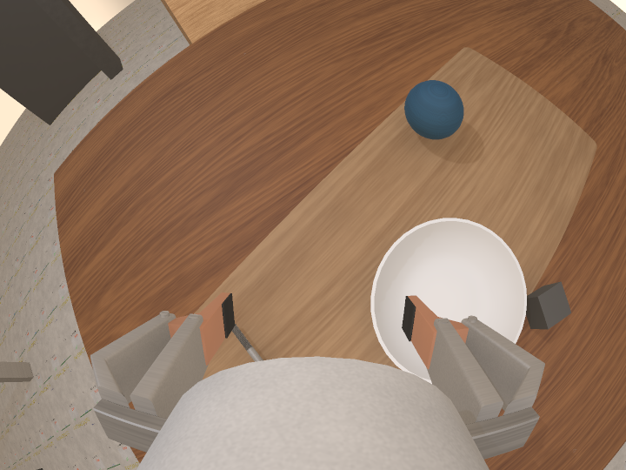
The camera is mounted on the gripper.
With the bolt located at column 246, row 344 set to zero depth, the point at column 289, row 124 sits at 7.8 cm.
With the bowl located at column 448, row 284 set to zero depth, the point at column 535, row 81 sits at 4.7 cm.
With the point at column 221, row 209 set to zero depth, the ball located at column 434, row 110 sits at -7.8 cm.
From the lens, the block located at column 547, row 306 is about 19.9 cm away.
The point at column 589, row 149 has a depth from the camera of 25.7 cm.
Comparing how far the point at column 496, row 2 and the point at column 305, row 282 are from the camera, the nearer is the point at column 305, row 282.
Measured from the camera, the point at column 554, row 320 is 19.4 cm away.
